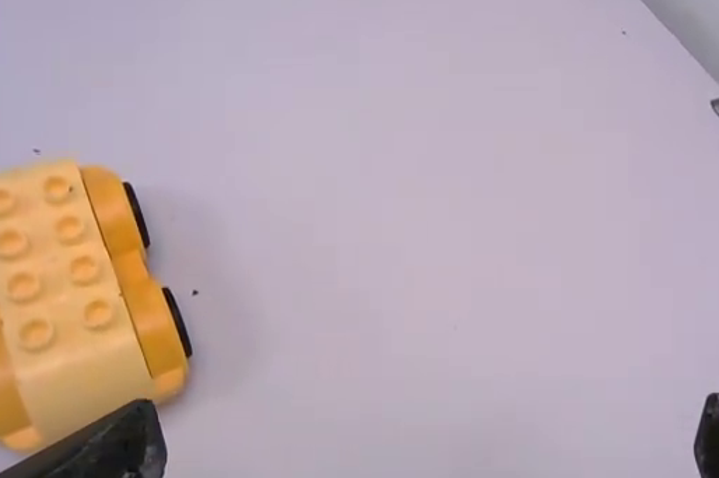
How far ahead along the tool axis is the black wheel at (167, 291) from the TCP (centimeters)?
Around 9.2 centimetres to go.
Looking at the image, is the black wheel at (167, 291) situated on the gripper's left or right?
Left!
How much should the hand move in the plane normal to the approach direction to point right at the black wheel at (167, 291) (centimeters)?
The gripper should go 9.3 centimetres left and 3.1 centimetres down.
